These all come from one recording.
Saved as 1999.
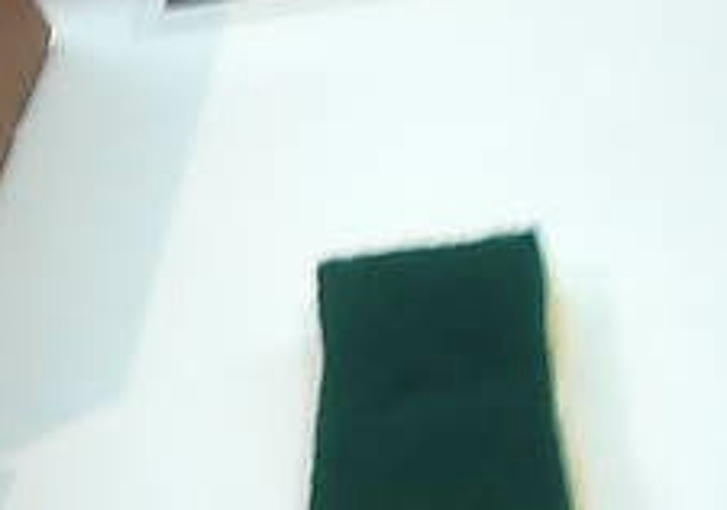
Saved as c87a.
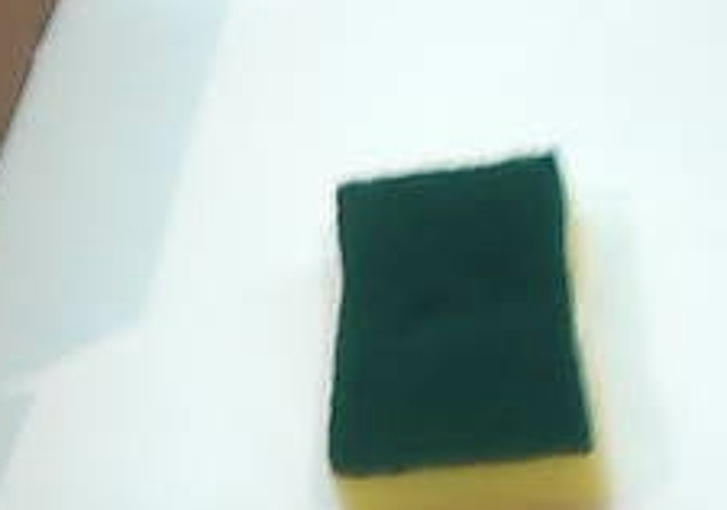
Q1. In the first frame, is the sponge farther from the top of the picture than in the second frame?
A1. yes

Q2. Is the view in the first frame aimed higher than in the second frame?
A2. yes

